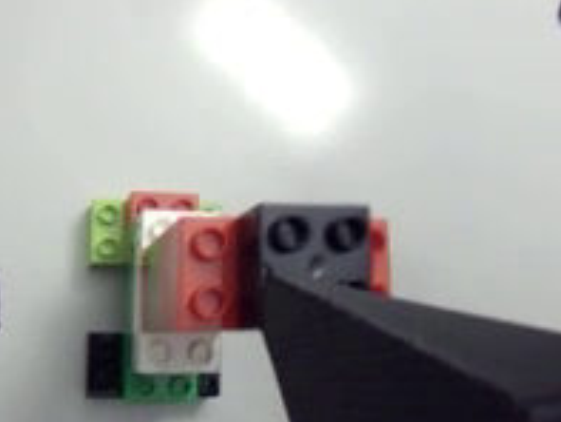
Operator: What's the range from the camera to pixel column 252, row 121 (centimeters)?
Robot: about 35.3 cm
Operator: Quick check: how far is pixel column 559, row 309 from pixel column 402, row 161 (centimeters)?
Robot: about 15.5 cm
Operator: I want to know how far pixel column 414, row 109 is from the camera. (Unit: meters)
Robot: about 0.393 m
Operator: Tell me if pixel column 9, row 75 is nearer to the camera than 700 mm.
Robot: yes
